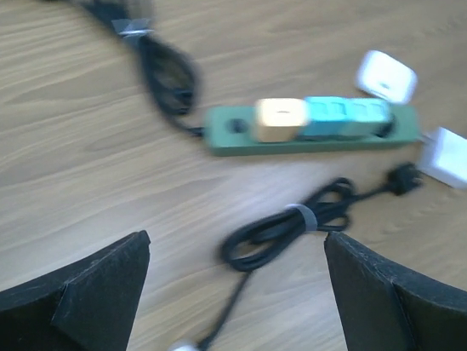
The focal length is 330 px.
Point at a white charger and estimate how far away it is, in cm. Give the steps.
Location: (451, 158)
Edges: (440, 181), (461, 137)
Size in pixels = √((461 − 440)² + (181 − 137)²) = 49 px
Actual size ≈ 5.7 cm
Depth = focal length × actual size ÷ size in pixels = 330 × 5.7 ÷ 49 = 38.4 cm
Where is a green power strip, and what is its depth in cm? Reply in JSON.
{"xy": [228, 123], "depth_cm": 34.6}
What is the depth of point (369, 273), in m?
0.10
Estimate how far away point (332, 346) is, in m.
0.35
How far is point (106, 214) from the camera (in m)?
0.33
